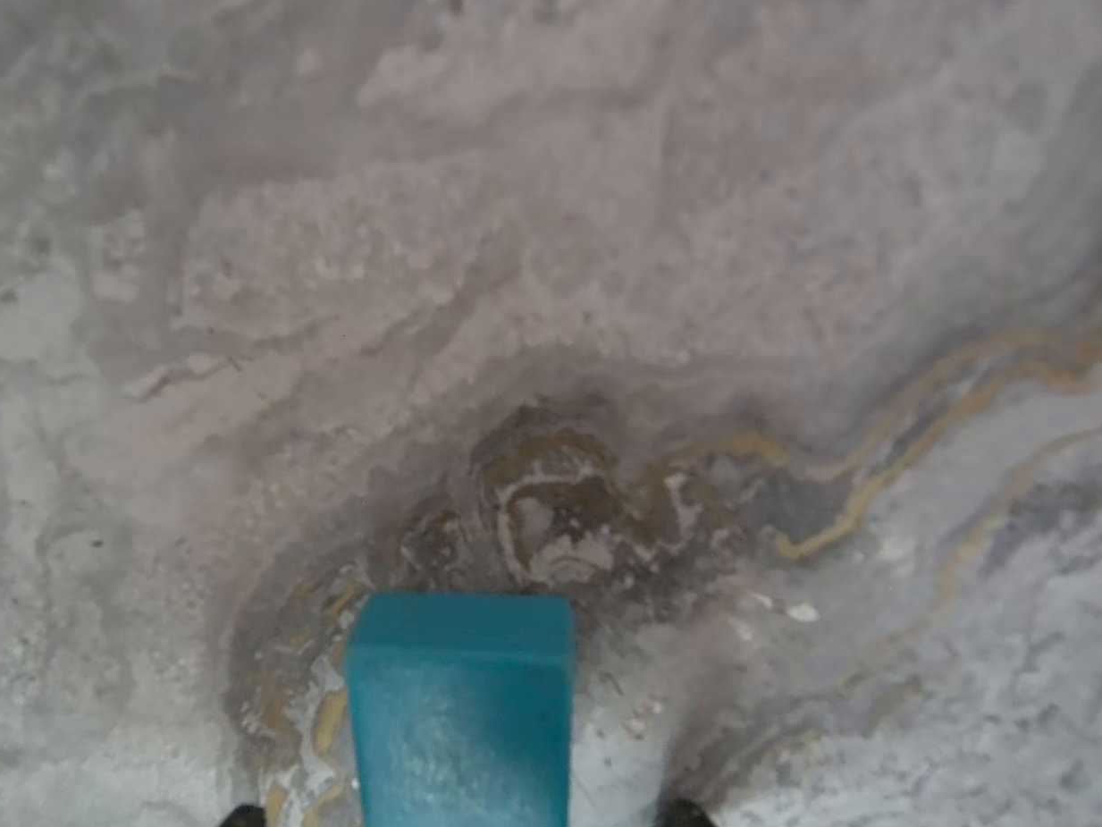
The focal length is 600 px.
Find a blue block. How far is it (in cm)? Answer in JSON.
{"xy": [459, 668], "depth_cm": 7.4}
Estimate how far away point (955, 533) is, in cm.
7.9
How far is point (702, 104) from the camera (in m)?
0.067
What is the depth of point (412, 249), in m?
0.076
